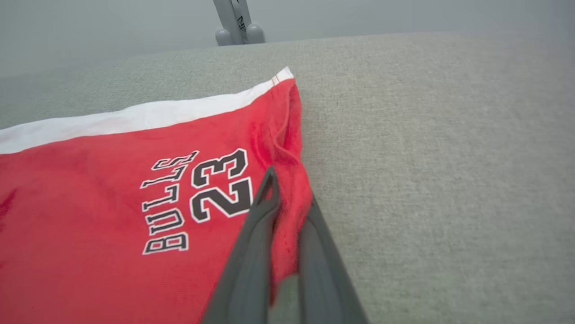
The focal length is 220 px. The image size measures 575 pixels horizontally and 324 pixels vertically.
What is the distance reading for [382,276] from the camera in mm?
111

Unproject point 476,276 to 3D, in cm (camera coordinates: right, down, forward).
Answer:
(9.6, 5.9, 10.6)

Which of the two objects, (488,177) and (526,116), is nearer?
(488,177)

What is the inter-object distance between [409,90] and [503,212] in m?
0.11

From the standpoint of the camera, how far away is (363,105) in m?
0.17

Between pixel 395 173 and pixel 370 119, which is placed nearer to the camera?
pixel 395 173

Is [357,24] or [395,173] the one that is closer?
[395,173]

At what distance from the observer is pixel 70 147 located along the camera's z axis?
142 mm

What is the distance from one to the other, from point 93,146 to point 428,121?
23.4 cm

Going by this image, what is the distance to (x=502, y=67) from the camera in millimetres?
186

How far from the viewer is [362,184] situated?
13.8cm

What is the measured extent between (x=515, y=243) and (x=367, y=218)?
0.08m

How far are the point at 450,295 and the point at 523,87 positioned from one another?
182mm

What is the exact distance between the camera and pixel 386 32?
489mm

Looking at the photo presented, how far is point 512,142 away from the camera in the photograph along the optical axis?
143mm

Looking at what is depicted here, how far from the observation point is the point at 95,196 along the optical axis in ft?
0.41

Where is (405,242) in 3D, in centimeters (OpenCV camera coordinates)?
(6.5, 4.5, 11.8)

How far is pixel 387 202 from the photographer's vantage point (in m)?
0.13

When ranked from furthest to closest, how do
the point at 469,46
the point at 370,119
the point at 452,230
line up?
the point at 469,46, the point at 370,119, the point at 452,230

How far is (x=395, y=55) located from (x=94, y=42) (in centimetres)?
71.6

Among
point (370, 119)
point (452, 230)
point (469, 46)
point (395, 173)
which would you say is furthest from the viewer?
point (469, 46)

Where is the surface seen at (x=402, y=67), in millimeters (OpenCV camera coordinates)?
(105, -83, 198)

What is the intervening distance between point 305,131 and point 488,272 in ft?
0.43
